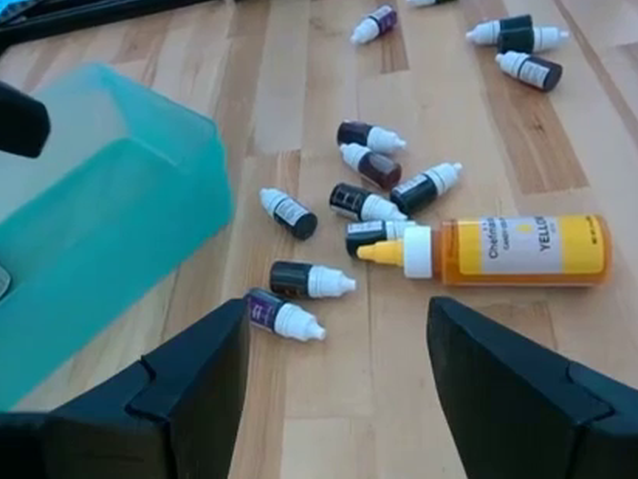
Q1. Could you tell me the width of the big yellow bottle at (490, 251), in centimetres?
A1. 3.3

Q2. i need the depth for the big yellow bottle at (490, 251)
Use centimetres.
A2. 24.4

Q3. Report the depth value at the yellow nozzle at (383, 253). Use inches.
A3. 10.7

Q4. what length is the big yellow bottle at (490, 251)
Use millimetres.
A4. 121

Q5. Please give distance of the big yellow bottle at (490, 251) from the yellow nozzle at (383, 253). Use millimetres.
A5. 55

